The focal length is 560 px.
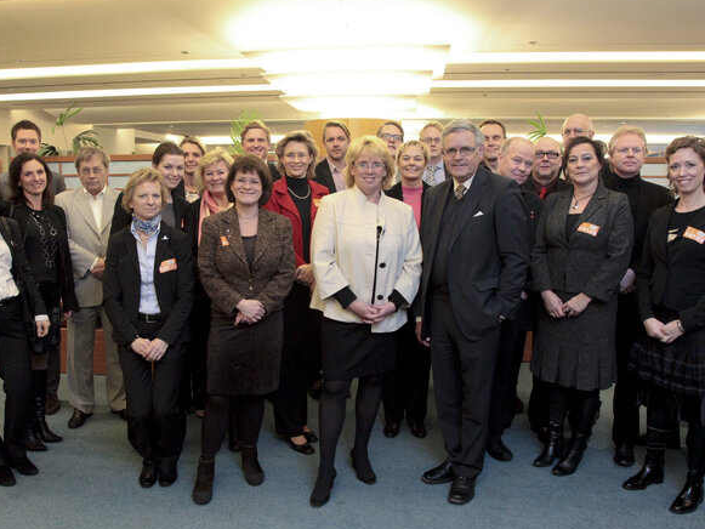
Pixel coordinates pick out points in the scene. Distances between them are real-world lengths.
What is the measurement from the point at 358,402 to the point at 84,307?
1798 mm

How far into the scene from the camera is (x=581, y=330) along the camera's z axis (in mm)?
2809

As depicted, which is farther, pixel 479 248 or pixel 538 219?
pixel 538 219

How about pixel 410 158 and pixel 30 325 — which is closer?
pixel 30 325

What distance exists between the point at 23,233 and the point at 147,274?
837 millimetres

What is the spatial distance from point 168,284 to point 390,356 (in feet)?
3.65

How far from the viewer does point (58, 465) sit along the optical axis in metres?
2.86

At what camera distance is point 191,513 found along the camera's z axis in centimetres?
245

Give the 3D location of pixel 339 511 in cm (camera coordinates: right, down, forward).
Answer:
(-6, 111, 251)

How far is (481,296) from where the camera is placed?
2556 millimetres

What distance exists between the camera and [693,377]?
2.57 meters

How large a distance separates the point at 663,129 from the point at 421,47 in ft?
43.1

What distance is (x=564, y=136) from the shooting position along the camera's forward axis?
3.94 m

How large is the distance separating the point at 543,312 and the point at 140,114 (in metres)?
14.4

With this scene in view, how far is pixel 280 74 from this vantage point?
28.7 feet

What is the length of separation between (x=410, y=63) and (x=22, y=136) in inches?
230

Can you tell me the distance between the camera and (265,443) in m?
3.21

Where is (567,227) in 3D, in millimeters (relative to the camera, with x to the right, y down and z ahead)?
(1045, -180, 2828)

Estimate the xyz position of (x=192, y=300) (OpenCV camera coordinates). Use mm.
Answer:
(-782, 175, 2697)

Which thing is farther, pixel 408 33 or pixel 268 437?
pixel 408 33

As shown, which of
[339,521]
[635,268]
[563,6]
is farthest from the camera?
[563,6]

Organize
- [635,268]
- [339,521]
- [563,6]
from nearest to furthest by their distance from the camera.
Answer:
[339,521]
[635,268]
[563,6]

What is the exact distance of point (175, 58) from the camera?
29.8ft
